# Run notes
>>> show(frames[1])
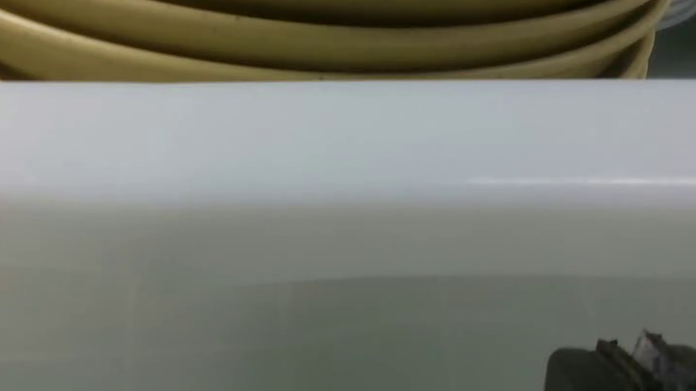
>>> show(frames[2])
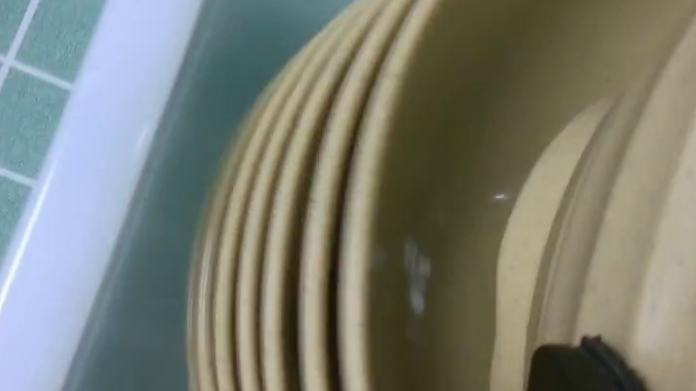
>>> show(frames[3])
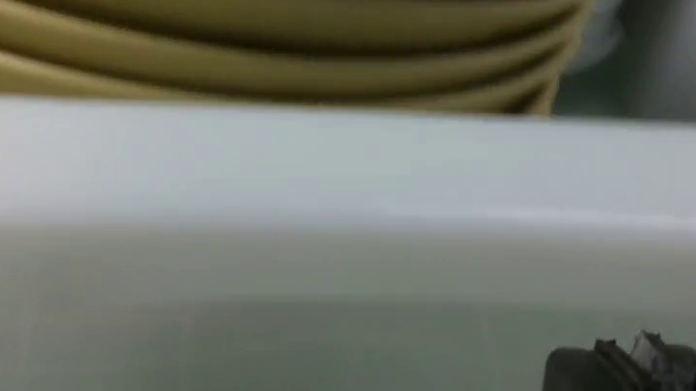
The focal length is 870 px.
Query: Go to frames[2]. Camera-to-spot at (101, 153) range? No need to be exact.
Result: about 19 cm
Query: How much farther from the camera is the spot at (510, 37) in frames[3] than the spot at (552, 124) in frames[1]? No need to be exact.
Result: 6 cm
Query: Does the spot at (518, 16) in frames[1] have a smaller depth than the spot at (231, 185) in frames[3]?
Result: no
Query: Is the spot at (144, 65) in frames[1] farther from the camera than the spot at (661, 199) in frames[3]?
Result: yes
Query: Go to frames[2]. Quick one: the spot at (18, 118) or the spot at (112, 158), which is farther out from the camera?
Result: the spot at (18, 118)
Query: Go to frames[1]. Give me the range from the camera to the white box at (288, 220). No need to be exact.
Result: about 11 cm
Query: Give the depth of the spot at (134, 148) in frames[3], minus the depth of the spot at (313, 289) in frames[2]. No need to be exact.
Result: -4 cm
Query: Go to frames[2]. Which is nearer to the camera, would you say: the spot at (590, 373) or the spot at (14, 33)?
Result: the spot at (590, 373)
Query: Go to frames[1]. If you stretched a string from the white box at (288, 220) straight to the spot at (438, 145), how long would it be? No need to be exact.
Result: about 2 cm
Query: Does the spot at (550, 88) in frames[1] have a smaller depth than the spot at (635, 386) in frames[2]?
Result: no
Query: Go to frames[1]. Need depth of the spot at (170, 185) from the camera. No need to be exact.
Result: about 11 cm
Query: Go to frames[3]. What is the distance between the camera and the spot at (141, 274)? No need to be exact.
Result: about 11 cm
